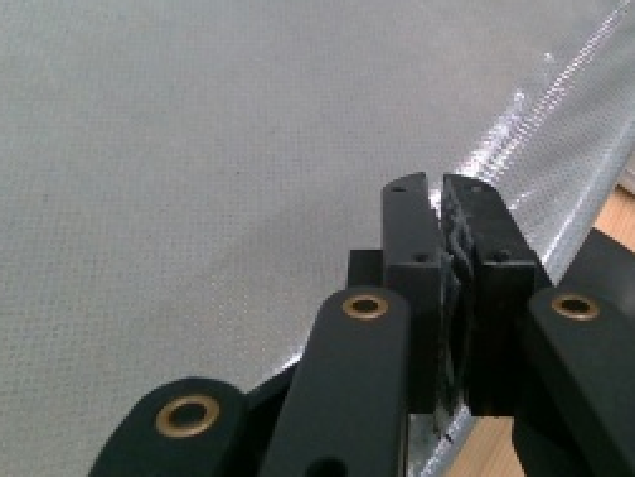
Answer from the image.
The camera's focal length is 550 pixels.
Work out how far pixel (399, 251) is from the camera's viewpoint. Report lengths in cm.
The depth is 8.5 centimeters.
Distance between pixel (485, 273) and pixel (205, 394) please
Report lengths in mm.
Roughly 42 millimeters in a straight line.
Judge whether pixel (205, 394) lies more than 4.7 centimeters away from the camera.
yes
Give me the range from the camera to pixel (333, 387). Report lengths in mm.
61 millimeters from the camera.
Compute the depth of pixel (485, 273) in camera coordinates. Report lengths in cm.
About 7.9 centimeters.
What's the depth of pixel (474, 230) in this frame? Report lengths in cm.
The depth is 8.7 centimeters.
